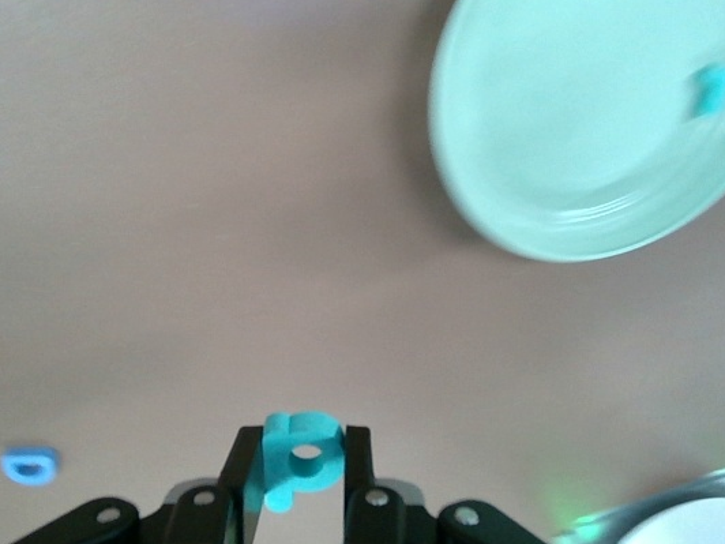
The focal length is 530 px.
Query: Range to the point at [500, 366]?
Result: The point at [500, 366] sits 0.387 metres from the camera.
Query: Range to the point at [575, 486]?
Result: The point at [575, 486] sits 0.475 metres from the camera.
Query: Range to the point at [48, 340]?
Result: The point at [48, 340] sits 0.315 metres from the camera.
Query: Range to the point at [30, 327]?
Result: The point at [30, 327] sits 0.309 metres from the camera.
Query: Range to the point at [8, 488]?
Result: The point at [8, 488] sits 0.369 metres from the camera.
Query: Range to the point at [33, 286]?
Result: The point at [33, 286] sits 0.297 metres from the camera.
